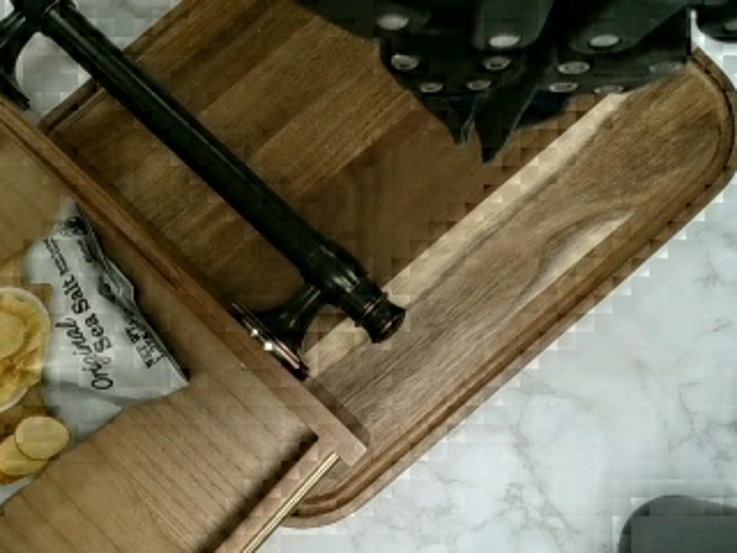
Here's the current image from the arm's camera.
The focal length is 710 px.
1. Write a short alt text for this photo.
Open wooden drawer above a wooden tray
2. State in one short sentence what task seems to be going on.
A robot or hand-held gripper seems to be working at an open drawer that holds a bag of chips.
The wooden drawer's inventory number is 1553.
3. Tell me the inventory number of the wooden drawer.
The wooden drawer's inventory number is 1553.
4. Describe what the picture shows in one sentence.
An open wooden drawer with a black handle and a bag of sea salt chips inside sits over a wooden tray on a white marbled surface, with a black gripper at the top edge.
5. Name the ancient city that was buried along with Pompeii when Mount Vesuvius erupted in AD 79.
Herculaneum
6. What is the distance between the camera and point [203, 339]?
41.1 cm
